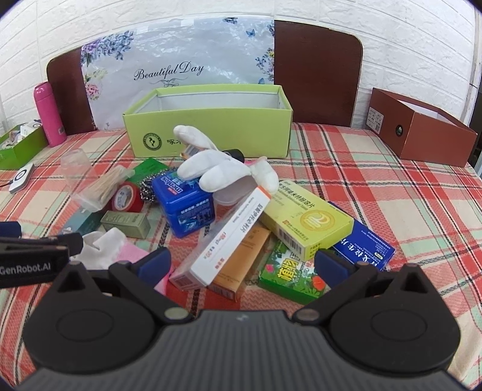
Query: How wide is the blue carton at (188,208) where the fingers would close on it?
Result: 0.047 metres
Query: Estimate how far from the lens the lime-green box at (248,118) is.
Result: 0.325 metres
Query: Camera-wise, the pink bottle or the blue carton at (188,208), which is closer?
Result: The blue carton
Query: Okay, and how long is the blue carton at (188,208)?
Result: 0.072 metres
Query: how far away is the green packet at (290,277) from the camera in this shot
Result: 0.192 metres
